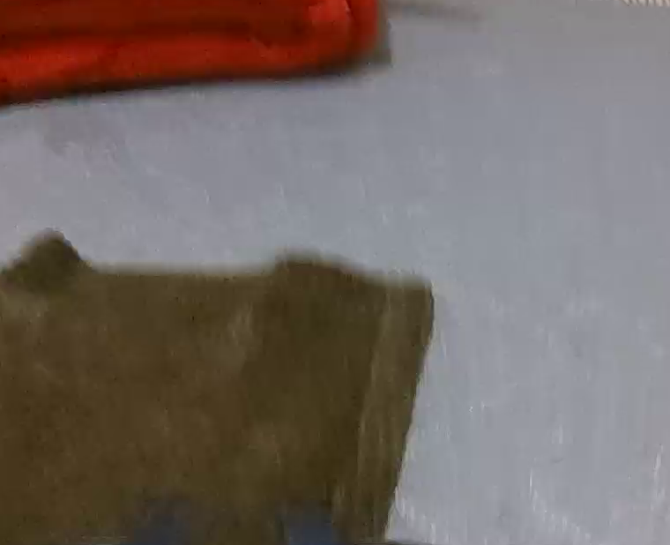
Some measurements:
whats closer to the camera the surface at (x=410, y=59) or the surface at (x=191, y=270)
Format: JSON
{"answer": "surface at (x=191, y=270)"}

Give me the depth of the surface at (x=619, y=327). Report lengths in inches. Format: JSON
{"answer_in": 12.4}

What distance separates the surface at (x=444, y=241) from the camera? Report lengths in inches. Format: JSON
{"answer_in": 15.4}

